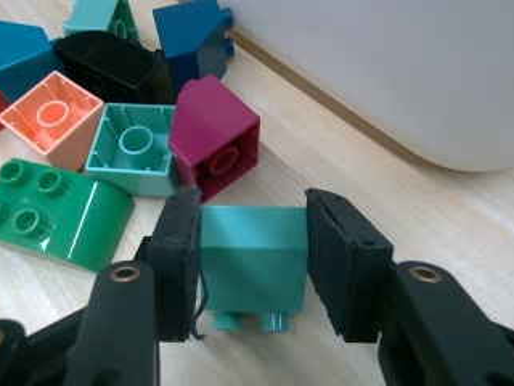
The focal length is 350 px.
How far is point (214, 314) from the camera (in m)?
0.110
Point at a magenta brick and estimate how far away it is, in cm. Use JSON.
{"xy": [214, 127], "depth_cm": 12.1}
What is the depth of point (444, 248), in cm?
13.0
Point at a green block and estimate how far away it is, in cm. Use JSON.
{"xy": [52, 213], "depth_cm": 12.4}
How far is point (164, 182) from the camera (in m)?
0.129
